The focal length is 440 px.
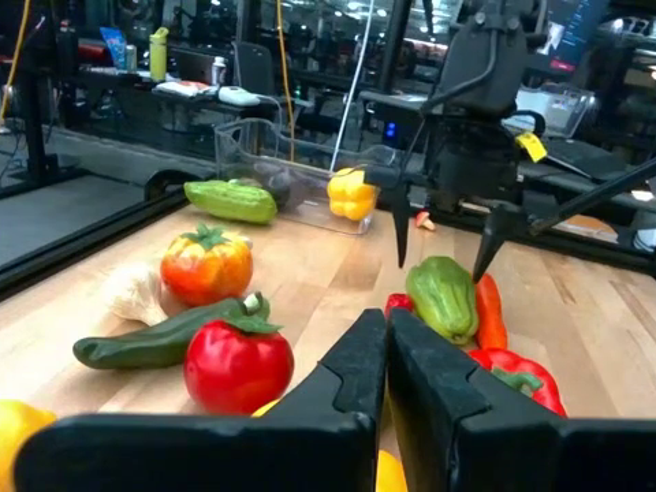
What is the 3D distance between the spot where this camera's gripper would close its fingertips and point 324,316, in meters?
0.332

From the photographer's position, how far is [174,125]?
3.624 m

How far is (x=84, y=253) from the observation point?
46.6 cm

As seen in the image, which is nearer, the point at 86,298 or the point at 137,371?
the point at 137,371

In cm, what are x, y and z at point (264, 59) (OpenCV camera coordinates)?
(-38.2, -112.7, 269.2)

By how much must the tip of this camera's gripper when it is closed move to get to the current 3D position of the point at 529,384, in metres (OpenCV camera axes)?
(0.107, 0.063, 0.152)

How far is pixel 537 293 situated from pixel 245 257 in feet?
1.261

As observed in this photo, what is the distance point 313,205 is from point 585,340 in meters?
0.382

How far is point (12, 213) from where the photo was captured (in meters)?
2.435

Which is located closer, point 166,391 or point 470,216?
point 166,391

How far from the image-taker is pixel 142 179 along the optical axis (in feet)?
10.720

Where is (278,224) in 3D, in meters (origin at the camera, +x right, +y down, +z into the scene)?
(-0.070, -0.030, 0.635)

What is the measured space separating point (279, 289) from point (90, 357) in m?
0.201

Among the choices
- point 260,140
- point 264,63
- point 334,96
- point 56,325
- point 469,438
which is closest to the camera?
point 469,438

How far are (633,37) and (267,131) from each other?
12.881ft

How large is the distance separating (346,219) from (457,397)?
59.0 cm

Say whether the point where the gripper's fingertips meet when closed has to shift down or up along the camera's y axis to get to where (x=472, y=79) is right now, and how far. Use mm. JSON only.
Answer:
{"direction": "up", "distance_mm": 147}

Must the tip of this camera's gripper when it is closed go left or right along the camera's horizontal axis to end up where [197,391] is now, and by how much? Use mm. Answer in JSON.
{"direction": "left", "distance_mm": 98}

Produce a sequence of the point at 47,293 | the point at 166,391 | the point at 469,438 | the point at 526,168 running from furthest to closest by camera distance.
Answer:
the point at 526,168 > the point at 47,293 > the point at 166,391 > the point at 469,438

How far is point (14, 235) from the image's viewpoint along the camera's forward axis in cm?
221.5

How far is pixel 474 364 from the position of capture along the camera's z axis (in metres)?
0.073

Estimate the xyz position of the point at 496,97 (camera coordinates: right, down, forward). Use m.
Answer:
(0.130, -0.114, 0.334)

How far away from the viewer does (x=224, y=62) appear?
227.8 cm

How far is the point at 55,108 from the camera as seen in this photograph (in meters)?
3.594

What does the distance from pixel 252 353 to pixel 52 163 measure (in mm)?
3435

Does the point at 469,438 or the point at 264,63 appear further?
the point at 264,63

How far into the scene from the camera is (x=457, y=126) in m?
0.368
